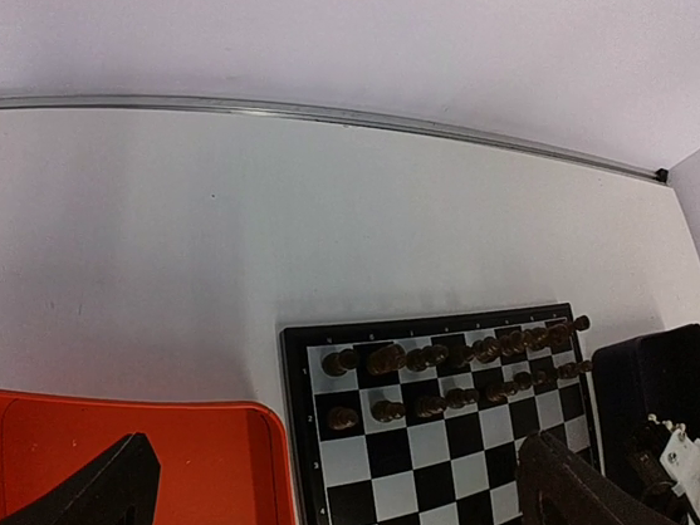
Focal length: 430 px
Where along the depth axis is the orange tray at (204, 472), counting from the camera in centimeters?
24.1 cm.

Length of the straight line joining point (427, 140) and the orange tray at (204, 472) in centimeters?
35.9 cm.

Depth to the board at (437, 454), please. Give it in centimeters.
28.5 cm.

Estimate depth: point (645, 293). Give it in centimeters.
46.7 cm.

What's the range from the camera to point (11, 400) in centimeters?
20.4 cm.

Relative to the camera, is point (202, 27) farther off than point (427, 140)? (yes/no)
No.

